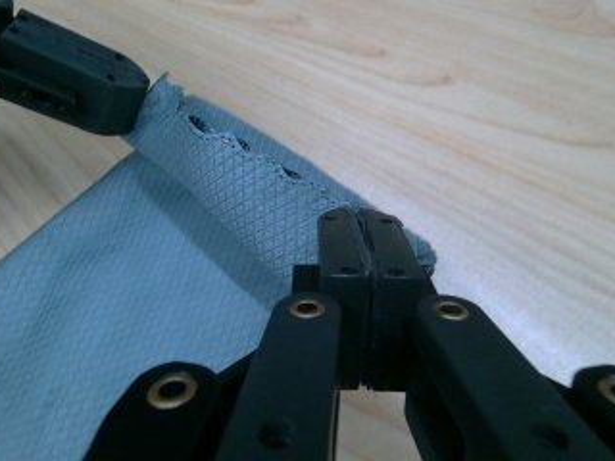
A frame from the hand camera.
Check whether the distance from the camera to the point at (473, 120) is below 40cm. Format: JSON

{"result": true}

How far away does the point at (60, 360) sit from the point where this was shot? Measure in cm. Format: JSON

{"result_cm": 12.0}

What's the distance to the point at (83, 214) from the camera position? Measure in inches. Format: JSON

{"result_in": 6.1}

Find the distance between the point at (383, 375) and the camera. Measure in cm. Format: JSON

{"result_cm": 7.9}

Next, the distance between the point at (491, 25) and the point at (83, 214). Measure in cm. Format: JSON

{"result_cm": 19.0}

